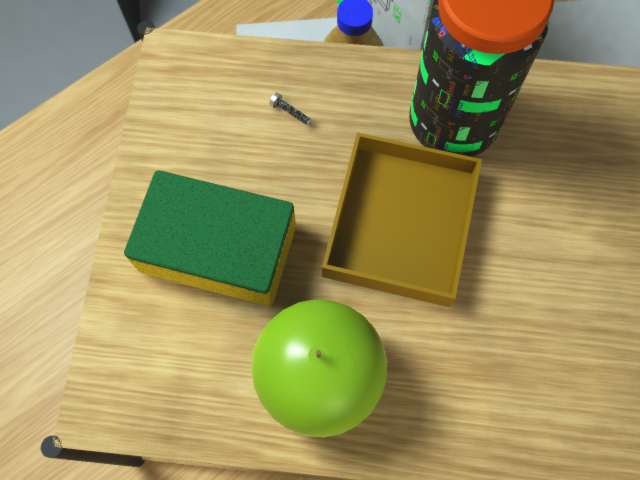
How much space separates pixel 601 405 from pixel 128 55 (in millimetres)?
610

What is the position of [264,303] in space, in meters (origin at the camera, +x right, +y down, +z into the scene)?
(-0.037, 0.042, 0.454)

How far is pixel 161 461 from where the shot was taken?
616 mm

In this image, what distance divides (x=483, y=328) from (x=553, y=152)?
0.143 m

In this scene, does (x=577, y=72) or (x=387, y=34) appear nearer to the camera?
(x=577, y=72)

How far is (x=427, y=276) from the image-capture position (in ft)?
1.521

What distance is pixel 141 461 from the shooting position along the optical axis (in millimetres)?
617

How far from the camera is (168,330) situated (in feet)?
1.496

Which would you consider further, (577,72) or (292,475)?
(292,475)

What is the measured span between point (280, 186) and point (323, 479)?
0.945 feet

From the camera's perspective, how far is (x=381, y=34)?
0.721 m

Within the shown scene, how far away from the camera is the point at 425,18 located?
614mm

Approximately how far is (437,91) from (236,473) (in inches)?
15.43

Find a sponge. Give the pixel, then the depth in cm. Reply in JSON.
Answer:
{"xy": [212, 237], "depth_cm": 43.7}

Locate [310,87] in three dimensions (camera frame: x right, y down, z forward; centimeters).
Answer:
(-0.7, -11.5, 51.8)

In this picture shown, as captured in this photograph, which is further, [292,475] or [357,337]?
[292,475]

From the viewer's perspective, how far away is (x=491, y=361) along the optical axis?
44.7cm

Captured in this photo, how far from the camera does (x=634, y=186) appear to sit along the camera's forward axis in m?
0.488
